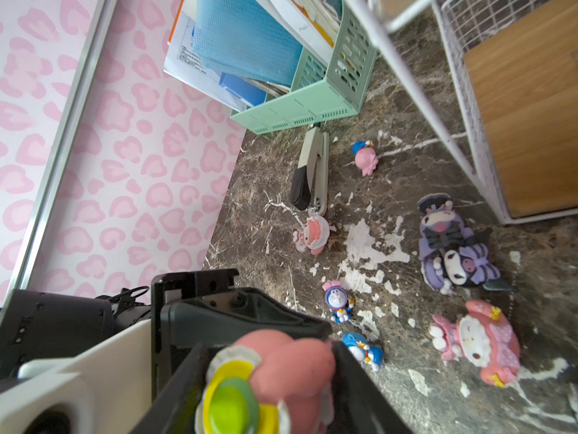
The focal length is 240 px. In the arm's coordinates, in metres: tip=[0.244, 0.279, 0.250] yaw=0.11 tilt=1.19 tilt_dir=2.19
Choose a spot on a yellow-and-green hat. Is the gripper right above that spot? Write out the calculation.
Yellow-and-green hat: at (233, 407)
Where the gripper would land: (269, 356)
Offset right in the image ~ 0.012 m (measured parallel to the ground, though from here the point appears left of the landing spot)
Offset up in the image ~ -0.011 m
Image right, in the arm's axes = (cos(yaw), sin(yaw)) = (cos(0.11), sin(0.11)) = (0.994, 0.110)
Image up, in the arm's axes = (-sin(yaw), cos(yaw)) = (-0.110, 0.994)
Move = offset right * image right + offset up * image up = 0.012 * (0.994, 0.110) + (-0.011) * (-0.110, 0.994) = (0.013, -0.010) m
New position = tip + move = (0.244, 0.279) + (0.013, -0.010) = (0.257, 0.269) m
Distance to move = sqrt(0.013**2 + (-0.010)**2) = 0.016 m
Lined up (within 0.02 m)? 0.016 < 0.02, so yes
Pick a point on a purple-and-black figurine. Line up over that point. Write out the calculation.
Purple-and-black figurine: at (438, 225)
Where the gripper would land: (269, 356)
Offset right in the image ~ 0.021 m
Offset up in the image ~ 0.111 m
Image right, in the arm's axes = (cos(yaw), sin(yaw)) = (cos(0.11), sin(0.11)) = (0.994, 0.110)
Image up, in the arm's axes = (-sin(yaw), cos(yaw)) = (-0.110, 0.994)
Move = offset right * image right + offset up * image up = 0.021 * (0.994, 0.110) + 0.111 * (-0.110, 0.994) = (0.009, 0.113) m
New position = tip + move = (0.244, 0.279) + (0.009, 0.113) = (0.253, 0.392) m
Distance to move = sqrt(0.009**2 + 0.113**2) = 0.113 m
Already lined up (within 0.02 m)? 0.113 >= 0.02, so no
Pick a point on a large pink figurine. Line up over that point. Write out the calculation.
Large pink figurine: at (475, 342)
Where the gripper would land: (269, 356)
Offset right in the image ~ 0.021 m
Offset up in the image ~ 0.012 m
Image right, in the arm's axes = (cos(yaw), sin(yaw)) = (cos(0.11), sin(0.11)) = (0.994, 0.110)
Image up, in the arm's axes = (-sin(yaw), cos(yaw)) = (-0.110, 0.994)
Move = offset right * image right + offset up * image up = 0.021 * (0.994, 0.110) + 0.012 * (-0.110, 0.994) = (0.020, 0.014) m
New position = tip + move = (0.244, 0.279) + (0.020, 0.014) = (0.264, 0.293) m
Distance to move = sqrt(0.020**2 + 0.014**2) = 0.024 m
Already lined up (within 0.02 m)? 0.024 >= 0.02, so no
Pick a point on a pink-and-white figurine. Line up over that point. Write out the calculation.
Pink-and-white figurine: at (314, 234)
Where the gripper would land: (269, 356)
Offset right in the image ~ -0.131 m (measured parallel to the ground, though from here the point appears right of the landing spot)
Offset up in the image ~ 0.151 m
Image right, in the arm's axes = (cos(yaw), sin(yaw)) = (cos(0.11), sin(0.11)) = (0.994, 0.110)
Image up, in the arm's axes = (-sin(yaw), cos(yaw)) = (-0.110, 0.994)
Move = offset right * image right + offset up * image up = -0.131 * (0.994, 0.110) + 0.151 * (-0.110, 0.994) = (-0.147, 0.136) m
New position = tip + move = (0.244, 0.279) + (-0.147, 0.136) = (0.097, 0.415) m
Distance to move = sqrt((-0.147)**2 + 0.136**2) = 0.200 m
Already lined up (within 0.02 m)? 0.200 >= 0.02, so no
